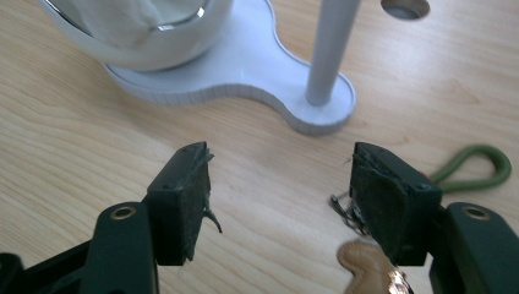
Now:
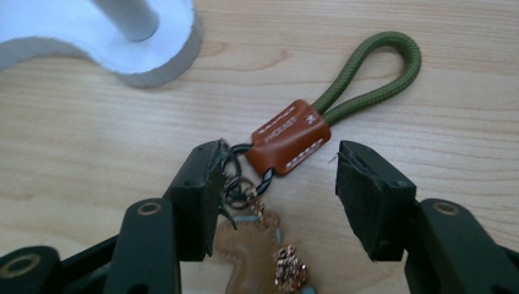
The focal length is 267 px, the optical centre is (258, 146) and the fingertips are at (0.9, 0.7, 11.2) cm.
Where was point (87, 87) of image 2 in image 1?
[268, 123]
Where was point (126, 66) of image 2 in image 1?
[306, 118]
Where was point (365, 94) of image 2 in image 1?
[462, 181]
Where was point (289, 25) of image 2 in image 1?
[412, 122]
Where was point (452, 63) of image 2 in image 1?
out of view
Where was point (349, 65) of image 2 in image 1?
[455, 160]
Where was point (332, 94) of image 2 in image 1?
[442, 175]
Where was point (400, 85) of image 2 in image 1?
[495, 182]
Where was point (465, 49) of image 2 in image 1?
out of view
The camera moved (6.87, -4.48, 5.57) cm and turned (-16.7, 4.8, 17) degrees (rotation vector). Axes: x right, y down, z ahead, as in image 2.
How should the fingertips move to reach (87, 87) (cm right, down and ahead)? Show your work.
Match in image 1: (268, 123)
Lens distortion: small
Without the rotation = (268, 123) rotated by (16.7, -4.8, -17) degrees = (226, 43)
Disparity in x = 226 - 87 = 139 px
Pixels from centre = 226 - 258 = -32 px
Depth = (focal length × move right - pixels from centre × move ahead) / disparity = (267 × 6.87 - (-32) × 5.57) / 139 = (1834.29 - (-178.24)) / 139 = 2012.53 / 139 = 14.5 cm
Right of the camera = (x - centre x) × depth / focal length = (87 - 258) × 14.5 / 267 = -9.3 cm
Down from the camera = (y - centre y) × depth / focal length = (87 - 146) × 14.5 / 267 = -3.2 cm
Offset = (right, down, depth) - fingertips = (-9.3, -3.2, 14.5) - (0.9, 0.7, 11.2) = (-10.2, -3.9, 3.3) cm
Would the fingertips close on that exact spot? no
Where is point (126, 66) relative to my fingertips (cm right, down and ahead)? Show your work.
Match in image 1: (306, 118)
Lens distortion: small
Without the rotation = (306, 118) rotated by (16.7, -4.8, -17) degrees = (263, 25)
Disparity in x = 263 - 126 = 137 px
Pixels from centre = 263 - 258 = 5 px
Depth = (focal length × move right - pixels from centre × move ahead) / disparity = (267 × 6.87 - 5 × 5.57) / 137 = (1834.29 - 27.85) / 137 = 1806.44 / 137 = 13.2 cm
Right of the camera = (x - centre x) × depth / focal length = (126 - 258) × 13.2 / 267 = -6.5 cm
Down from the camera = (y - centre y) × depth / focal length = (66 - 146) × 13.2 / 267 = -4.0 cm
Offset = (right, down, depth) - fingertips = (-6.5, -4.0, 13.2) - (0.9, 0.7, 11.2) = (-7.4, -4.7, 2.0) cm
Would the fingertips close on that exact spot? no
